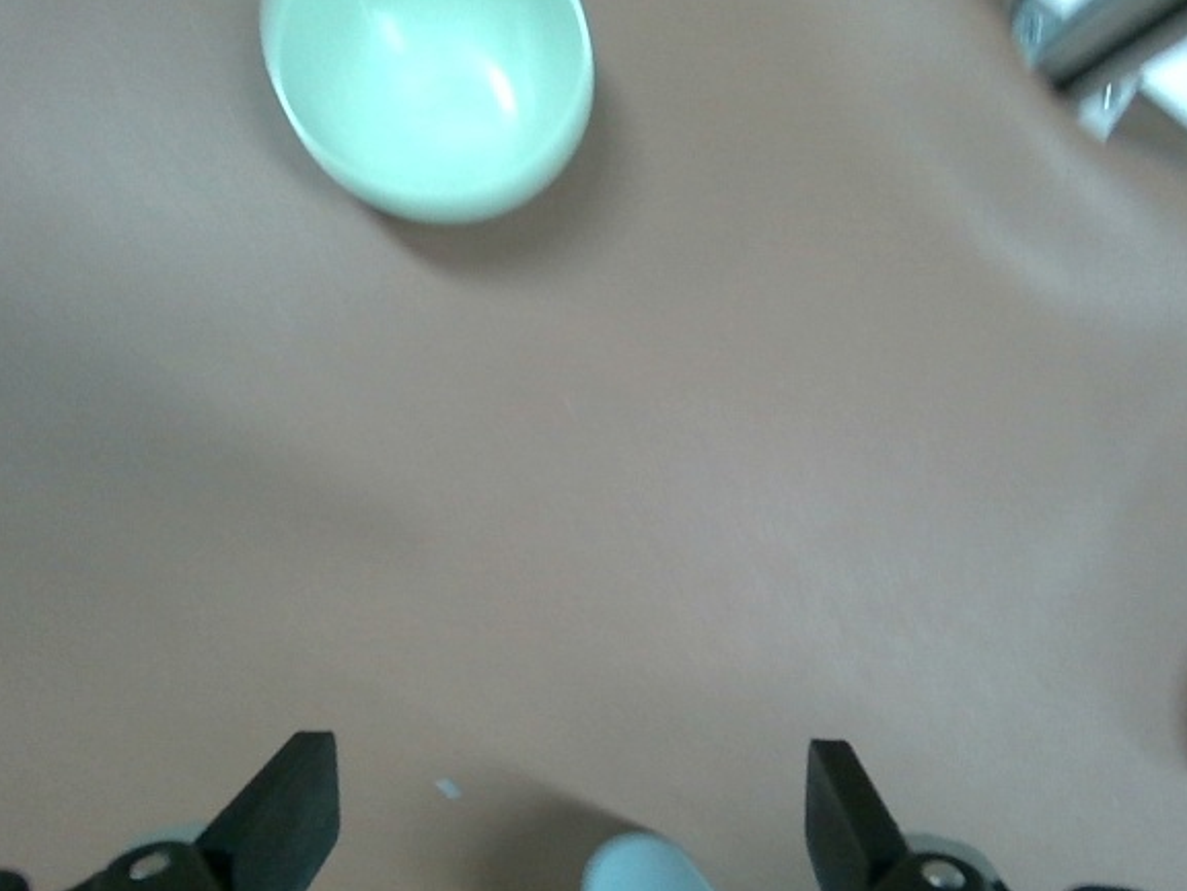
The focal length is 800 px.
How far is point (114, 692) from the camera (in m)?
0.373
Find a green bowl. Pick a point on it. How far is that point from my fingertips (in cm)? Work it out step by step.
Where the fingertips would meet: at (573, 781), depth ≈ 16.4 cm
Green bowl: at (437, 91), depth ≈ 38.0 cm
Forward = object depth - fingertip depth = 38.0 - 16.4 = 21.6 cm
Right of the fingertips ≈ -7.9 cm
Down from the fingertips ≈ -24.8 cm
Straight-line distance = √(forward² + right² + down²) = √(21.6² + (-7.9)² + (-24.8)²) = 33.8 cm
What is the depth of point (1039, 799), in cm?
44.2
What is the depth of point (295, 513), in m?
0.383
